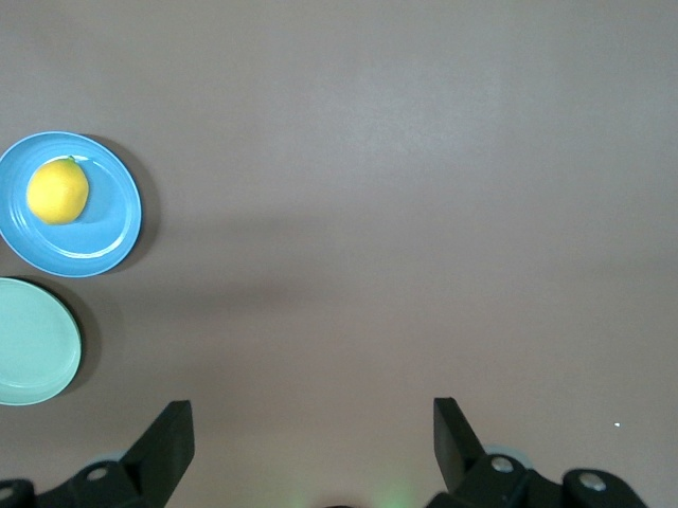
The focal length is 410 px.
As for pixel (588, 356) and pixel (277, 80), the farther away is pixel (588, 356).
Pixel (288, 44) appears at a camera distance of 54.4 cm.
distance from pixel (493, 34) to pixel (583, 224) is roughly 30.3 cm
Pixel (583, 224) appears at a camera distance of 60.7 cm.
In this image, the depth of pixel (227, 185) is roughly 57.8 cm.
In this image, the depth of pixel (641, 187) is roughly 59.8 cm.
